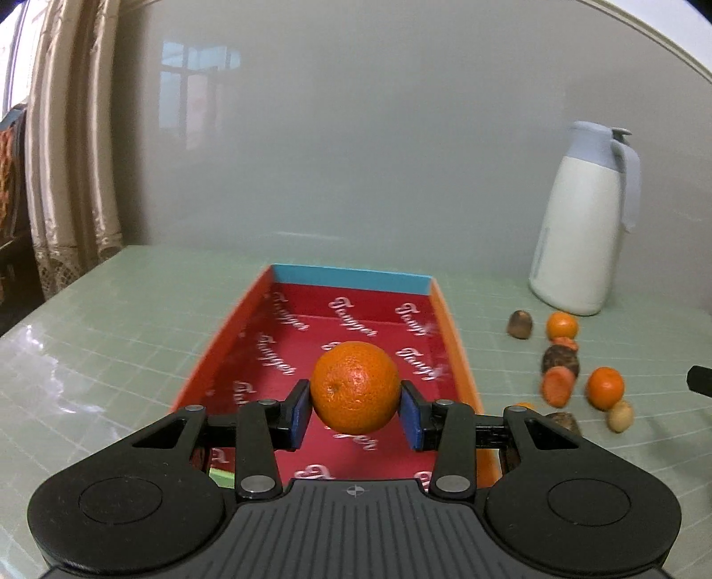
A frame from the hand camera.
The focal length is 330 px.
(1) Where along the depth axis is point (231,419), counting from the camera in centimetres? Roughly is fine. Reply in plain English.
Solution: The camera depth at point (231,419) is 10 cm.
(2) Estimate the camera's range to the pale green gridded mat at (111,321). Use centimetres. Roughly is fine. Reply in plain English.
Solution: The camera is separated from the pale green gridded mat at (111,321) by 31 cm.
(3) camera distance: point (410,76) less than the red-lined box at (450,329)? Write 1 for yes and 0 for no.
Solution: 0
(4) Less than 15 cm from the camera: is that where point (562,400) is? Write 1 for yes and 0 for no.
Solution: 0
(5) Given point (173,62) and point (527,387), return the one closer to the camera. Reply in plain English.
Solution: Comparing how far point (173,62) and point (527,387) are from the camera, the nearer is point (527,387).
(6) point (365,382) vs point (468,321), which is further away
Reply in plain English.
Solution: Given point (365,382) and point (468,321), the farther one from the lens is point (468,321).
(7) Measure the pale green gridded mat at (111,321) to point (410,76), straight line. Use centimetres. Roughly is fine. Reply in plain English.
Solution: The distance separating the pale green gridded mat at (111,321) and point (410,76) is roughly 53 cm.
